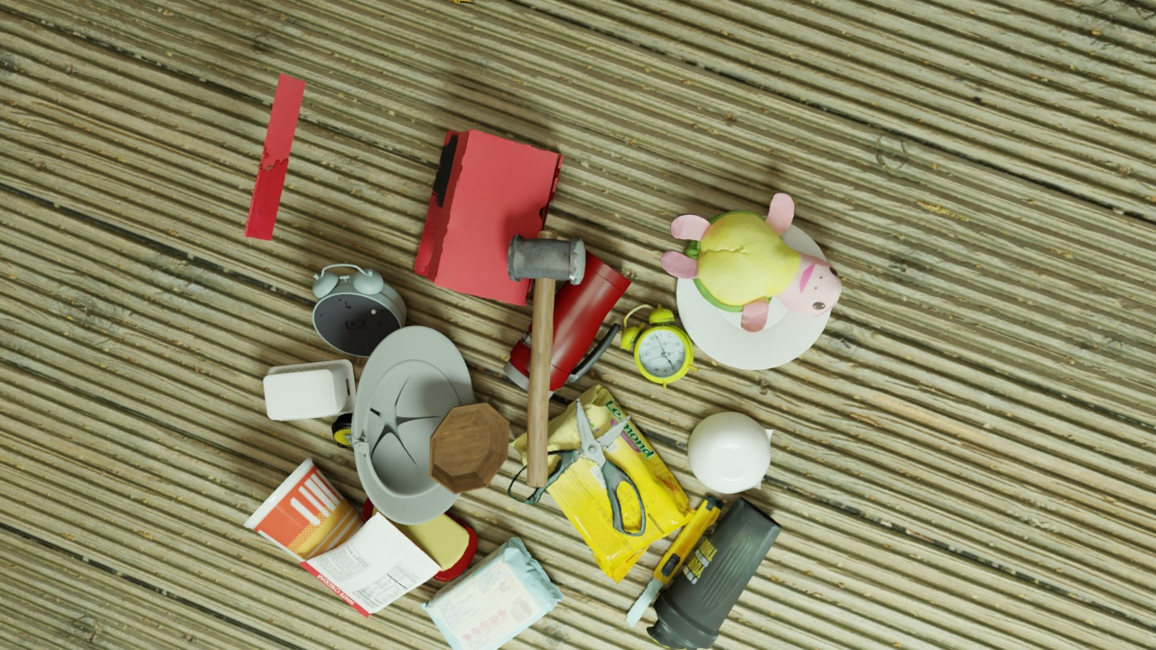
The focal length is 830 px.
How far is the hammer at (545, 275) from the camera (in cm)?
106.5
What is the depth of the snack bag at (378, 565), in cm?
112.4
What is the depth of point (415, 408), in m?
1.08
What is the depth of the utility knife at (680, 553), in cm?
117.0
